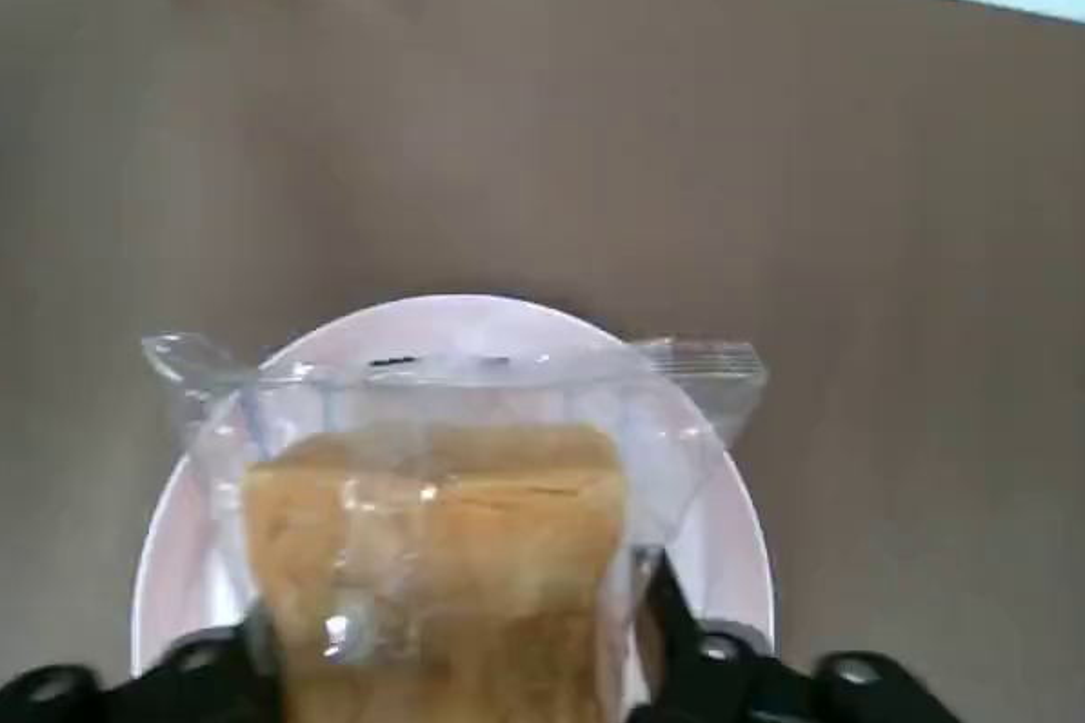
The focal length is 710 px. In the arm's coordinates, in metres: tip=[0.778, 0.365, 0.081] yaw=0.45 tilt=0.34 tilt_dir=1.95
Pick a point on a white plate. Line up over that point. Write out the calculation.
White plate: pixel (729, 551)
Going straight down, the gripper lands at: (483, 565)
Error right in the picture ≈ 0.072 m
Error up in the picture ≈ -0.003 m
Picture right, in the arm's axes = (cos(yaw), sin(yaw)) = (cos(0.45), sin(0.45)) = (0.900, 0.435)
Picture up, in the arm's axes = (-sin(yaw), cos(yaw)) = (-0.435, 0.900)
Move = error right × picture right + error up × picture up = 0.072 × (0.900, 0.435) + (-0.003) × (-0.435, 0.900) = (0.066, 0.029) m
New position = tip + move = (0.778, 0.365) + (0.066, 0.029) = (0.844, 0.394) m
Distance to move = √(0.066² + 0.029²) = 0.072 m
Lined up before the move (within 0.02 m)? 0.072 ≥ 0.02, so no
